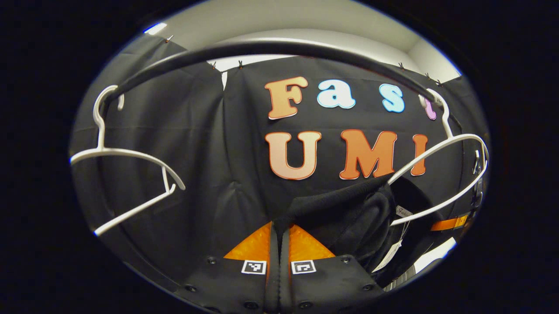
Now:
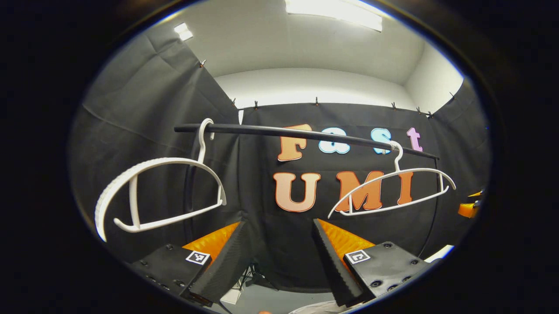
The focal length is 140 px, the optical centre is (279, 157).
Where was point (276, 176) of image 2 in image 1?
[268, 137]
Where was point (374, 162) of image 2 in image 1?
[386, 121]
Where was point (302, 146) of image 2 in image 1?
[297, 101]
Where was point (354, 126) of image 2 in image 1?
[359, 80]
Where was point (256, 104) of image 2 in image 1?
[240, 63]
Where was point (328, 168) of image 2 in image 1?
[330, 126]
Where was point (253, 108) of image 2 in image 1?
[238, 68]
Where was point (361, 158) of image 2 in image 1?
[369, 115]
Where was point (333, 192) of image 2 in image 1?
[338, 154]
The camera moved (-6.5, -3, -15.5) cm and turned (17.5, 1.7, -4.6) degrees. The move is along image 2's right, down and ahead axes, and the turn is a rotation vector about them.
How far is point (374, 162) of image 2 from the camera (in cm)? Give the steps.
Match in image 1: (386, 121)
Lens distortion: too large to triangulate
Depth ≈ 83.9 cm
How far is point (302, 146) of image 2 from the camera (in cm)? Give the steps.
Match in image 1: (297, 101)
Lens distortion: too large to triangulate
Depth ≈ 101.5 cm
